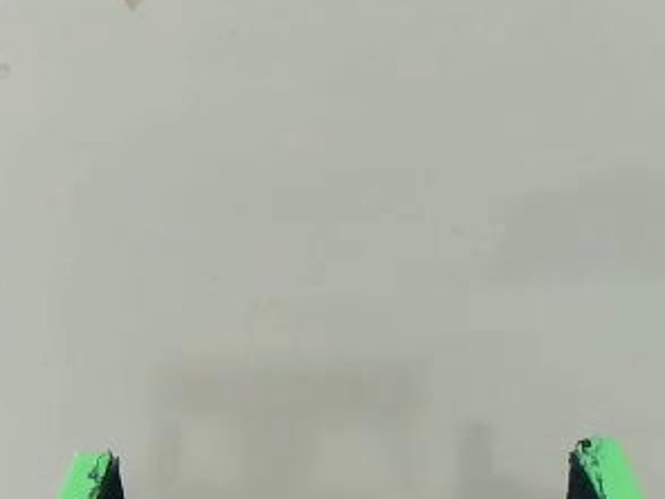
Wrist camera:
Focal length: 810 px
Distance of the surface at (x=19, y=338) relative to the surface at (x=196, y=452) in cm? Tell me briefly. Answer: Estimated: 7.4 centimetres.
How far does the camera sit from the surface at (x=19, y=338) in cm? Answer in a sentence. Answer: The depth is 26.7 centimetres.
Please report the distance between the lens and the surface at (x=196, y=452). Answer in cm. Tell me briefly. Answer: Close to 25.4 centimetres.
